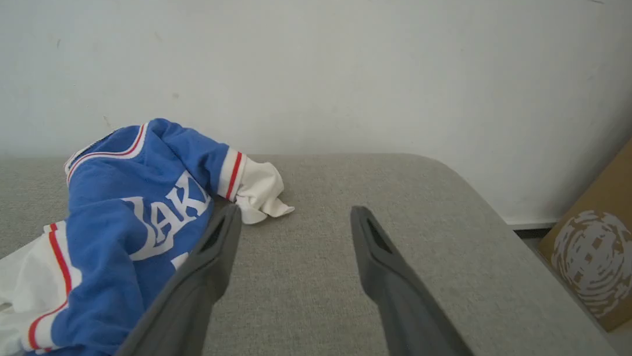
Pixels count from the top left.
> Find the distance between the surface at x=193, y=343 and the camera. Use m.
0.065 metres
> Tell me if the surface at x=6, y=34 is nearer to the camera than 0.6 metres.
yes
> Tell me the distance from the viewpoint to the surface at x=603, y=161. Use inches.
26.7 inches
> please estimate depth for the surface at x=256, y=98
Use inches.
18.4 inches
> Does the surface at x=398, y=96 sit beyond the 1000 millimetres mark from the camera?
no
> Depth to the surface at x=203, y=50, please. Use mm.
410 millimetres
